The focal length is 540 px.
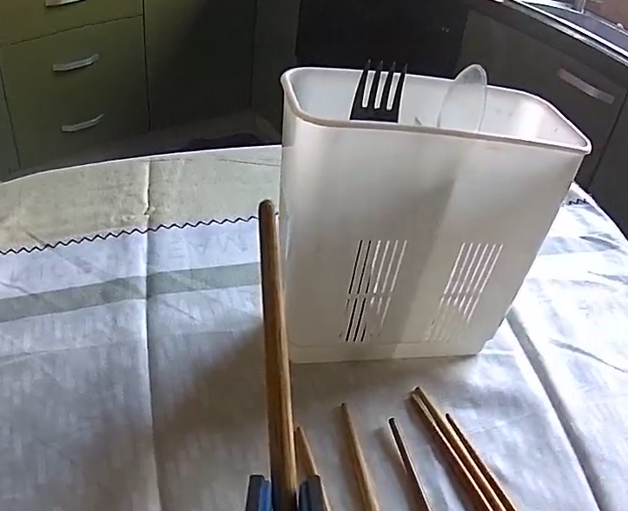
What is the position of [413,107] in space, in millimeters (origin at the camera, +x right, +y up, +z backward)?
(52, 80, -273)

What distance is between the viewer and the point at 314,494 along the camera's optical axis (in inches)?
4.09

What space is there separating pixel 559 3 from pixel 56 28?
1.408 metres

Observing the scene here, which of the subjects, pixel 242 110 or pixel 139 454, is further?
pixel 242 110

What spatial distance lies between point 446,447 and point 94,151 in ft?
5.754

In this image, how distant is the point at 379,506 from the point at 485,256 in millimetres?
140

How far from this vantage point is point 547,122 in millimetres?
268

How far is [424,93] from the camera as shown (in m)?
0.270

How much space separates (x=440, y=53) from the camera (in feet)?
3.856

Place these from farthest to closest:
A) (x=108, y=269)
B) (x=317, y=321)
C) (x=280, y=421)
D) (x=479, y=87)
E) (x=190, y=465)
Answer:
(x=108, y=269) → (x=317, y=321) → (x=190, y=465) → (x=479, y=87) → (x=280, y=421)

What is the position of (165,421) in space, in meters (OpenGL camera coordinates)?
(-0.081, -0.088, -0.271)

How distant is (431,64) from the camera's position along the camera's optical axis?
1.215 meters

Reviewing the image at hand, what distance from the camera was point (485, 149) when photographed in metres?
0.223

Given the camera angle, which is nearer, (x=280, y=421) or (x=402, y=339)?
(x=280, y=421)

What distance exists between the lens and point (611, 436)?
0.295m

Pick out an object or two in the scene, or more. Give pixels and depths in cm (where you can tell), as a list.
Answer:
- pale spoon (464, 97): 22.8 cm
- cloth-covered bench (60, 401): 27.2 cm
- black fork (380, 93): 26.7 cm
- white holder (417, 246): 25.9 cm
- light brown wooden chopstick (278, 349)

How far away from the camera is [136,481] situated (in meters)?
0.242

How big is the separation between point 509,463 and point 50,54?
5.427 feet
